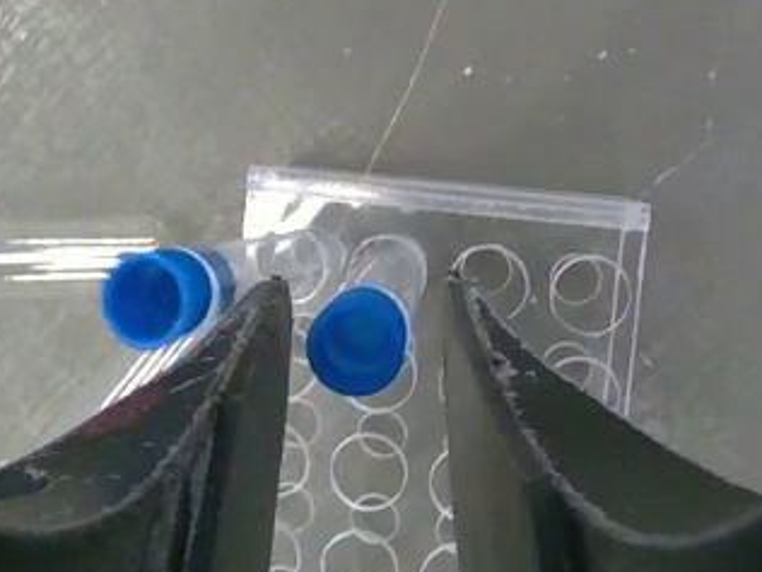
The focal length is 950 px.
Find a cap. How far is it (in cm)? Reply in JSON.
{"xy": [355, 343], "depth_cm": 14.6}
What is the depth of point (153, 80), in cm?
21.4
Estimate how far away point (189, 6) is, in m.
0.213
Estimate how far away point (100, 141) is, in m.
0.216
